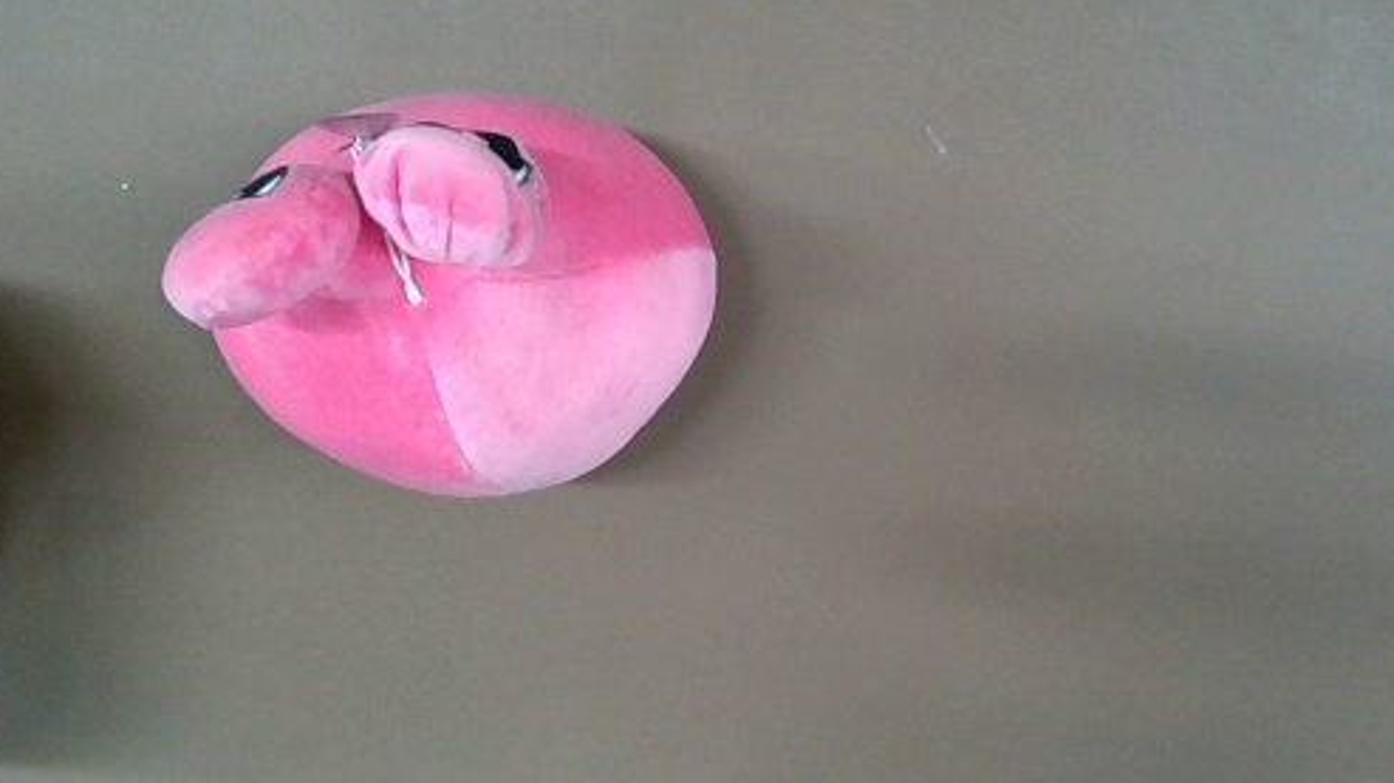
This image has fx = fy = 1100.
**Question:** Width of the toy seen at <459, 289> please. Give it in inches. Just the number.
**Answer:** 6.5

